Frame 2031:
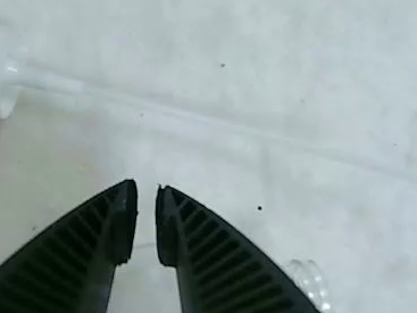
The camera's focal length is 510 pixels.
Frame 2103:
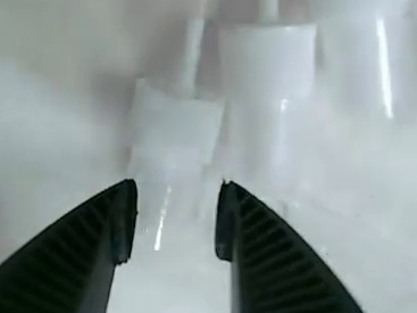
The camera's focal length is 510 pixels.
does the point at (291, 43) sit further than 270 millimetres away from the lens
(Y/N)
N
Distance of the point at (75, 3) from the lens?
138 millimetres
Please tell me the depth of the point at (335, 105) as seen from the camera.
155 millimetres
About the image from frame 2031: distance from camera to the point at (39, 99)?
167 millimetres
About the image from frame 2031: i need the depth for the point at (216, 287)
102 millimetres
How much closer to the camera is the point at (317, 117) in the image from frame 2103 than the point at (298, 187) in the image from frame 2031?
25 millimetres
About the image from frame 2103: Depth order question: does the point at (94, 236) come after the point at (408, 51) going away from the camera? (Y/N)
N
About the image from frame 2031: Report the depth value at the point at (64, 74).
168 millimetres
